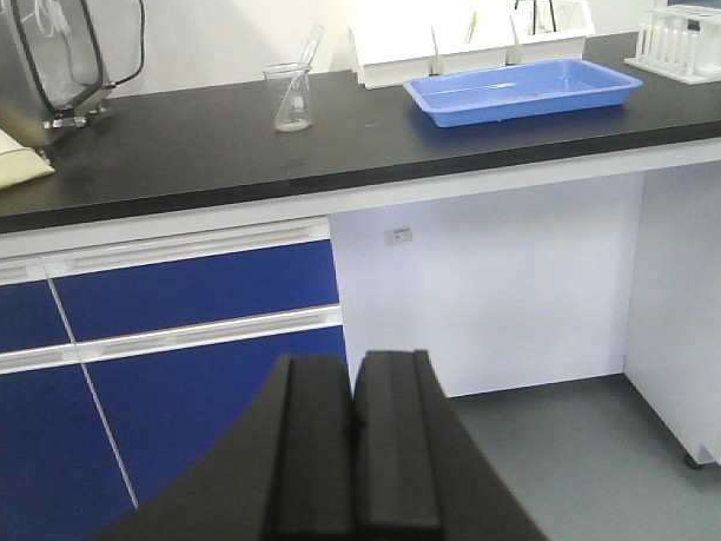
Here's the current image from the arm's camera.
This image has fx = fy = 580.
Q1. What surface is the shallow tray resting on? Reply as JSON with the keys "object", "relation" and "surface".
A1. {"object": "tray", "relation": "on", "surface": "black countertop"}

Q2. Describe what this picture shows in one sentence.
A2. A lab-style bench with a black countertop and dark blue drawers and cabinets holds a clear beaker, a blue tray and some white items, with dark gripper fingers in the foreground.

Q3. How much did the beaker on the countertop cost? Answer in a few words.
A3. Can't tell from the photo.

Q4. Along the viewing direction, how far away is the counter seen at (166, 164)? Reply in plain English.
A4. 84.8 cm.

